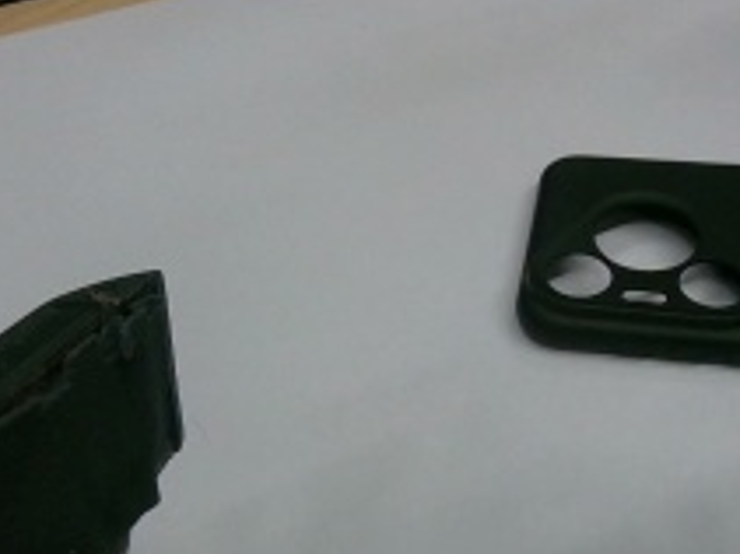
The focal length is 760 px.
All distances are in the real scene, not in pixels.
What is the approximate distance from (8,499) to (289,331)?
6.07 inches

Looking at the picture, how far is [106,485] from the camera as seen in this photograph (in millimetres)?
80

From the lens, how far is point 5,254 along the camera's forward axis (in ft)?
0.879

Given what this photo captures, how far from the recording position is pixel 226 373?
21.4cm

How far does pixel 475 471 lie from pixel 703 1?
257mm

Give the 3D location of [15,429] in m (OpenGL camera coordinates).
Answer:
(-0.029, -0.013, -0.068)

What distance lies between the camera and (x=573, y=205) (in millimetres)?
225

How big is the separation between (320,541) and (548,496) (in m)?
0.052

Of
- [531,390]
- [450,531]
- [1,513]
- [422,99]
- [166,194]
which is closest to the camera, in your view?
[1,513]

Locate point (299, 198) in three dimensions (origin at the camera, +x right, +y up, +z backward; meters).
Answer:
(-0.023, 0.027, -0.265)

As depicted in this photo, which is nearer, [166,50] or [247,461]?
[247,461]

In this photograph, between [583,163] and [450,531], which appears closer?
[450,531]

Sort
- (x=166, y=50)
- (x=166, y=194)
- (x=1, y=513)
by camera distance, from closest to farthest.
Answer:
(x=1, y=513), (x=166, y=194), (x=166, y=50)

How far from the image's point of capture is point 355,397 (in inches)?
7.90

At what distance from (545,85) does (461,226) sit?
0.089 meters

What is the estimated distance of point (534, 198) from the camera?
0.246m

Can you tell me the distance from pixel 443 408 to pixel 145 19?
0.281m

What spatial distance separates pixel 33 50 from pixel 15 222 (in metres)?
0.135

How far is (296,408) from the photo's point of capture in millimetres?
202

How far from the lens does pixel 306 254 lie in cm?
24.4

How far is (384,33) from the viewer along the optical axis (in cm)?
34.3

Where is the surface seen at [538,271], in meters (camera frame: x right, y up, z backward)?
(0.047, 0.001, -0.206)

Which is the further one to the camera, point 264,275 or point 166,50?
point 166,50
